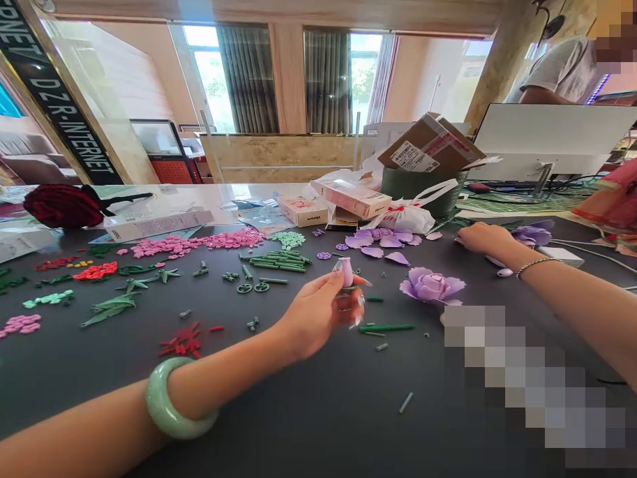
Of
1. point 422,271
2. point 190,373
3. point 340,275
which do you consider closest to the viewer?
point 190,373

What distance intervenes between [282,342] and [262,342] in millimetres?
18

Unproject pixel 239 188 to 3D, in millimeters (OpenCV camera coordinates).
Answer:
(-2795, -2397, 7848)

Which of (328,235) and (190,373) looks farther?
(328,235)

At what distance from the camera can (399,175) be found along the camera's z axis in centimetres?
68.2

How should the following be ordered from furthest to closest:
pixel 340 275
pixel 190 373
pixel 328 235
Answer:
pixel 328 235, pixel 340 275, pixel 190 373

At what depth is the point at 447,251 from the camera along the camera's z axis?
0.472m

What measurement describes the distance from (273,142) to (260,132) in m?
0.228

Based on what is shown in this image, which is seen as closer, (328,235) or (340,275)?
(340,275)

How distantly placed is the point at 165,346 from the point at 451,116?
4.110 meters

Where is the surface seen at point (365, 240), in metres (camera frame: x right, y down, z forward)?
(0.106, 0.005, 0.495)

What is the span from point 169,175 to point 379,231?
12.776 feet

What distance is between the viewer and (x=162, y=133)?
9.999 ft

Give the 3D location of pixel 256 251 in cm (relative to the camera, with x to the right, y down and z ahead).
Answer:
(-13.3, 3.6, 47.8)

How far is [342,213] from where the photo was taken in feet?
2.117

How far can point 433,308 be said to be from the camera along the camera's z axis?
0.311 m

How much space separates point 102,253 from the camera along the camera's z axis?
1.623ft

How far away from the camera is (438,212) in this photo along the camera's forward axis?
64.9 cm

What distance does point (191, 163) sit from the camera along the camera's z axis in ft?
11.286

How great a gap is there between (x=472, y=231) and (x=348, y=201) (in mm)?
278

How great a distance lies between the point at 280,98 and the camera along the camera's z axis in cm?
214.2

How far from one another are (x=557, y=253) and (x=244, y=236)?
0.662m
